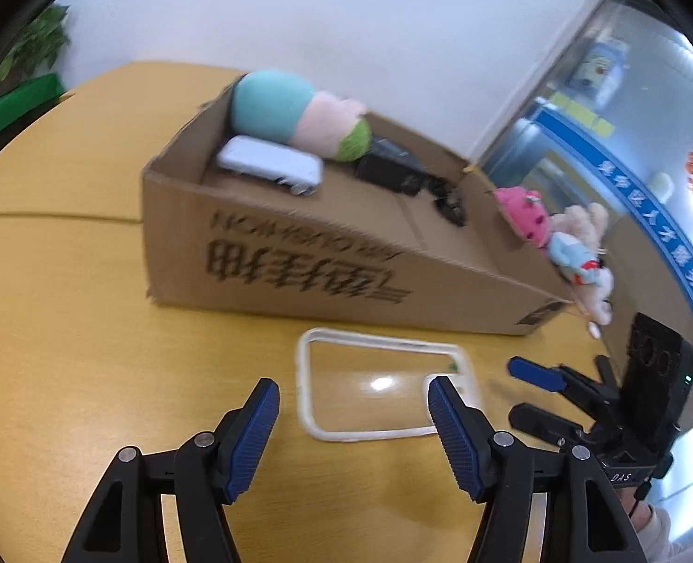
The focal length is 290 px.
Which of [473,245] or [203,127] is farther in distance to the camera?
[473,245]

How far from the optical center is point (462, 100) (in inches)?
34.11

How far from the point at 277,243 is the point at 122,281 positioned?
0.122m

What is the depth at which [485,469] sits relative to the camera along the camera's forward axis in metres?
0.059

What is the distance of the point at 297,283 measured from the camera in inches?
6.31

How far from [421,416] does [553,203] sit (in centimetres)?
104.3

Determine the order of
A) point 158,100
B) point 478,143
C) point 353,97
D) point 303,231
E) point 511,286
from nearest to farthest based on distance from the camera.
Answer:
point 303,231
point 511,286
point 158,100
point 353,97
point 478,143

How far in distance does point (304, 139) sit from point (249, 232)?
0.244 m

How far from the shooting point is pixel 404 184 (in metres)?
0.395

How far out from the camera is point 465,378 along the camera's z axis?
0.232m

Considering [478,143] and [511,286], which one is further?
[478,143]

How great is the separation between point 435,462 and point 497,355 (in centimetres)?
15.9

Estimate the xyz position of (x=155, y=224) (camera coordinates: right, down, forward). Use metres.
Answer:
(-0.086, -0.028, 0.106)

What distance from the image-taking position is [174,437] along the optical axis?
112mm

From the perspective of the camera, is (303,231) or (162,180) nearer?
(162,180)

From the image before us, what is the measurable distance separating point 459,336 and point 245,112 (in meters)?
0.338

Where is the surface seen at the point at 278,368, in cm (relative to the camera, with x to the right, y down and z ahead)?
(-4.2, 5.3, 16.7)

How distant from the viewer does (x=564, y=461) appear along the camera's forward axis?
0.053 m

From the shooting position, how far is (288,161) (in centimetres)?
27.4

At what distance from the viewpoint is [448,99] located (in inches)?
33.98

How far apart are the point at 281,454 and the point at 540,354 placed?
1.217 ft

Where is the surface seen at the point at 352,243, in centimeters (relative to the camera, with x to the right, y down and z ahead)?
(0.3, -1.9, 14.0)

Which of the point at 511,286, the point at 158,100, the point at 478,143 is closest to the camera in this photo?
the point at 511,286
